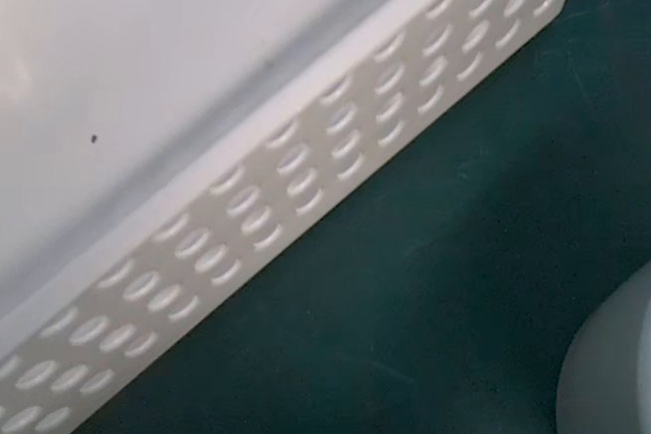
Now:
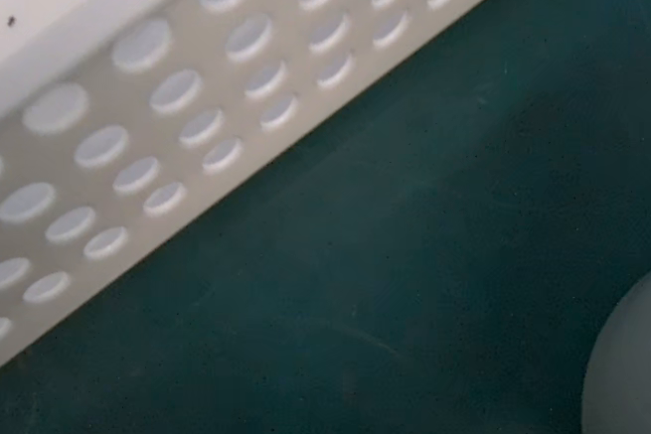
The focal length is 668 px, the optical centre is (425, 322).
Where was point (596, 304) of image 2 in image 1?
[562, 329]
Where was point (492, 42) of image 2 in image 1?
[468, 128]
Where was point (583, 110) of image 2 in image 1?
[543, 177]
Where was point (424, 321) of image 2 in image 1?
[427, 351]
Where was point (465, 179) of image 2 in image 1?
[453, 237]
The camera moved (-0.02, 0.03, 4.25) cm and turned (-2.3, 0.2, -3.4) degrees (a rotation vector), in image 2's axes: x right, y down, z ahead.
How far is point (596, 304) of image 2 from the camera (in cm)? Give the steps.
Match in image 1: (562, 329)
Lens distortion: small
Corrected for the turn = (562, 329) rotated by (2.3, -0.2, 3.4) degrees = (560, 310)
Disparity in x = 560 − 596 = -36 px
Pixels from centre = 560 − 425 = 135 px
Depth = (focal length × move right − pixels from centre × move ahead) / disparity = (668 × (-0.02) − 135 × 4.25) / (-36) = (-13.36 − 573.75) / (-36) = -587.11 / (-36) = 16.3 cm
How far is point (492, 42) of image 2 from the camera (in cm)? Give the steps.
Match in image 1: (468, 128)
Lens distortion: small, but non-square pixels can throw off triangulation
Estimated depth ≈ 16.5 cm
